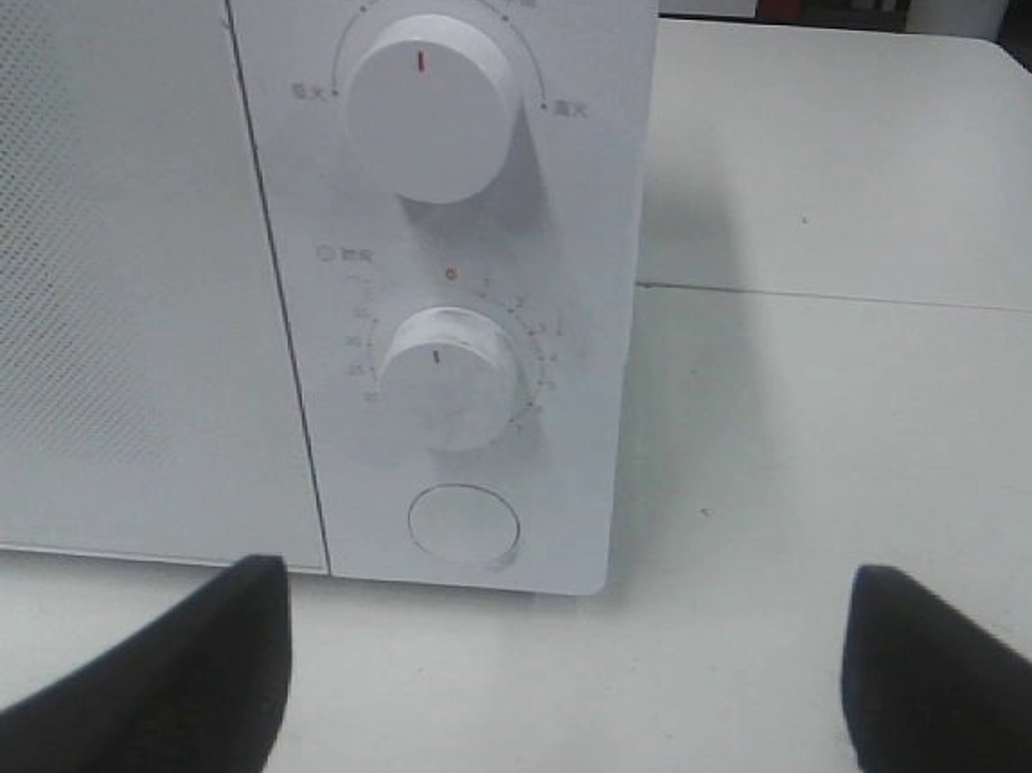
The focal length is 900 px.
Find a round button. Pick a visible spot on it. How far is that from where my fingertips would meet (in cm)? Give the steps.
Where the fingertips would meet: pixel (576, 622), depth ≈ 12.0 cm
Round button: pixel (464, 524), depth ≈ 28.3 cm
Ahead = object depth − fingertip depth = 28.3 − 12.0 = 16.3 cm
Right of the fingertips ≈ -3.5 cm
Down from the fingertips ≈ 1.1 cm
Distance = √(ahead² + right² + down²) = √(16.3² + (-3.5)² + 1.1²) = 16.7 cm
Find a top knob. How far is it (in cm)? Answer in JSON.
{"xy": [428, 97], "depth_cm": 19.3}
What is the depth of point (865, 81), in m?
0.83
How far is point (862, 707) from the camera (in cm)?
11.5
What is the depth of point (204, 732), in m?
0.09
